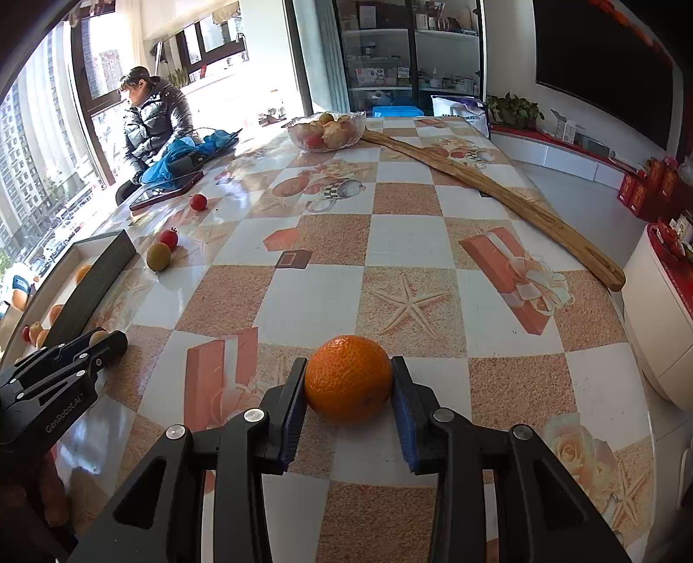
At what distance from the camera does point (380, 443) appear? Use inches. A rough figure will do. Answer: 4in
Which is closer to the camera if you compare point (166, 406) and point (125, 355)? Answer: point (166, 406)
Give the depth of point (348, 402) relative to the camera. Use inches. A rough figure will do. Answer: 4in
How far is point (125, 355) to point (200, 464)? Use inches. A rough figure will do. Answer: 6in
Which is closer: point (407, 300), point (200, 464)? Answer: point (200, 464)
what depth is point (134, 368) at
Use inches. A rough figure will do. Answer: 5in
what's the real distance point (407, 300) to point (166, 406)
Use inches. A rough figure will do. Answer: 6in
